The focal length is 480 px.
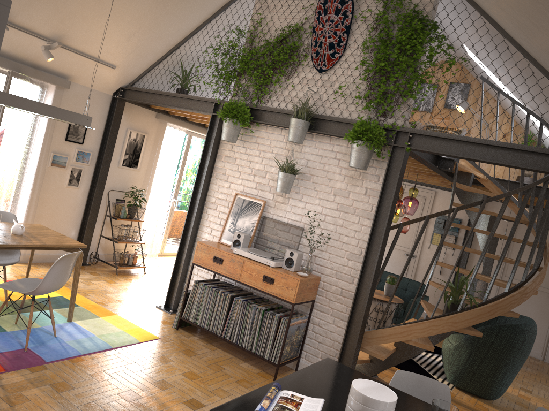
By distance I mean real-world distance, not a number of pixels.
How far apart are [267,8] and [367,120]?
1.97 metres

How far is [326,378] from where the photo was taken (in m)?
2.25

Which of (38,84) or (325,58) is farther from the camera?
(38,84)

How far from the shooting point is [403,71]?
4.43m

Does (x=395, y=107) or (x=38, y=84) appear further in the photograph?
(x=38, y=84)

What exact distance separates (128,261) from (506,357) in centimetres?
484

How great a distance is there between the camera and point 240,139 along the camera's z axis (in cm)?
541

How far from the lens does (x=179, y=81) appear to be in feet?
21.7

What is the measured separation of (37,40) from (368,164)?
3848 millimetres

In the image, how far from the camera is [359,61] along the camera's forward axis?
4.76 metres

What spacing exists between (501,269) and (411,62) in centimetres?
523

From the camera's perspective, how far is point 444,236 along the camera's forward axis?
434 centimetres

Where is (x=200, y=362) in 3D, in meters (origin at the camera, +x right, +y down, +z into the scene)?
(-0.67, 1.61, 4.32)

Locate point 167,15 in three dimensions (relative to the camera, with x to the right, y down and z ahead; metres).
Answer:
(-1.26, -1.99, 5.57)

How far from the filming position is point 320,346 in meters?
4.60

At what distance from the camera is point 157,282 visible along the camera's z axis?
6.59 meters

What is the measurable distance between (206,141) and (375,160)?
206cm

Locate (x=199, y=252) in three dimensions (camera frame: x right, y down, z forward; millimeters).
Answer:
(-783, 703, 4936)

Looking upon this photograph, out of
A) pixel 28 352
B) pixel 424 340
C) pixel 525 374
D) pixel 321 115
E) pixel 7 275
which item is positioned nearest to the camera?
pixel 28 352

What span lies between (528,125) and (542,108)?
621 millimetres

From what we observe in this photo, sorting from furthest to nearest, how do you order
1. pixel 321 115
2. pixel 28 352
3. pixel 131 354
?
pixel 321 115 → pixel 131 354 → pixel 28 352

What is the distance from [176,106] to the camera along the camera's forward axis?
594 cm

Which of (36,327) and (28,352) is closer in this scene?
(28,352)
